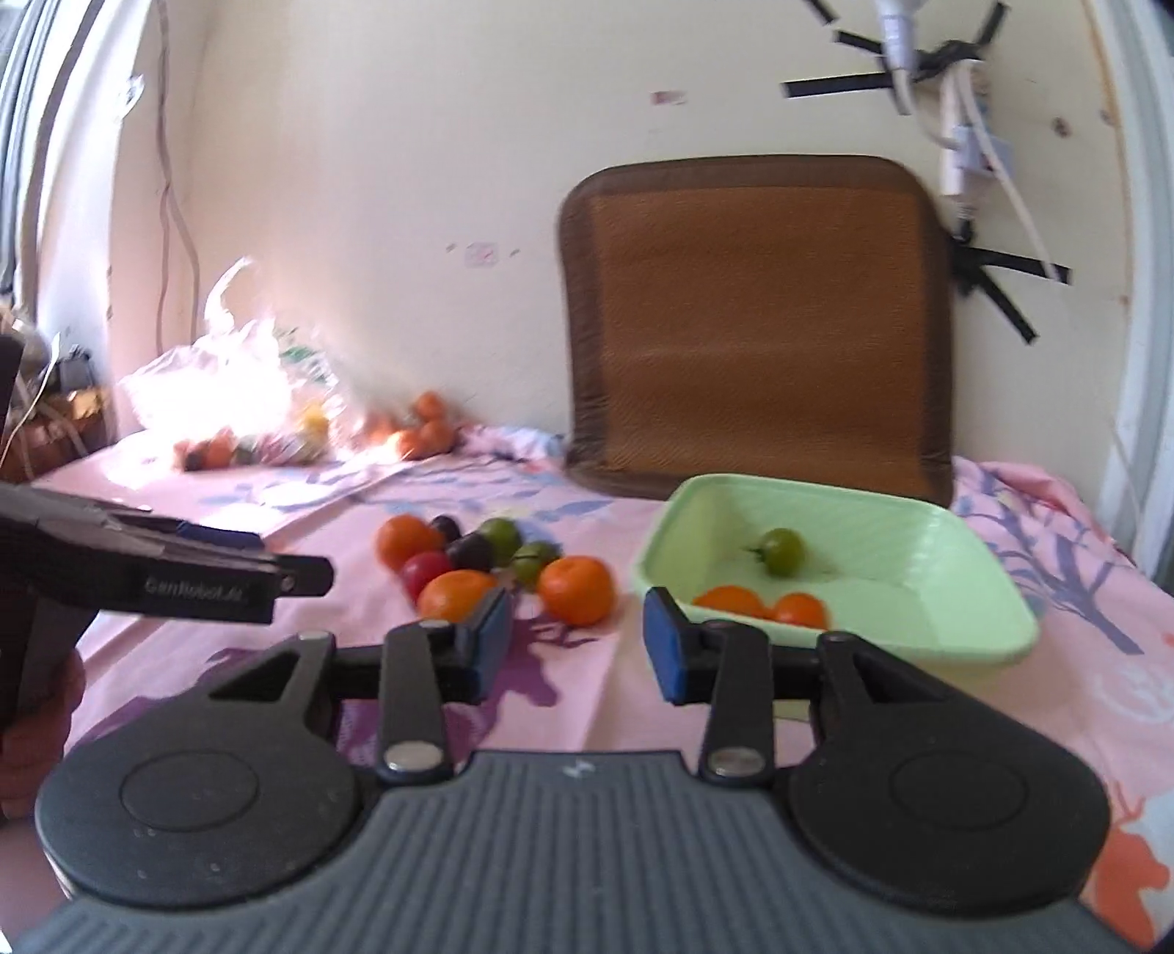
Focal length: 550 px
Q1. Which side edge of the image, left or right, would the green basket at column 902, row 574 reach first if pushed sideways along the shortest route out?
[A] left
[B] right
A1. [B] right

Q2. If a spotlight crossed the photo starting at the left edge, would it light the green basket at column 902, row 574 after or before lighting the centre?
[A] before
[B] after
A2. [B] after

